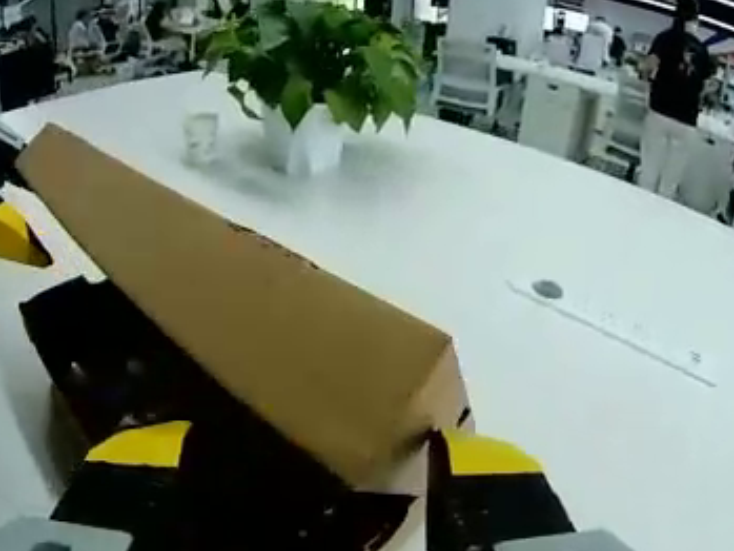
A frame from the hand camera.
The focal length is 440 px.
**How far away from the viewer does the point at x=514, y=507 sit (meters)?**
The camera is 0.076 meters from the point at x=514, y=507.

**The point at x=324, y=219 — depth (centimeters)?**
61.1 centimeters or so.

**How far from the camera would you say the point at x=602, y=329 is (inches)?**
Somewhere near 18.0 inches.

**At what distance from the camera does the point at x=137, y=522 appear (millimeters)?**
Looks like 64 millimeters.

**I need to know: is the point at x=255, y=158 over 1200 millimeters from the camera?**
Nope.

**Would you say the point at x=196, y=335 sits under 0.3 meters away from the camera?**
Yep.

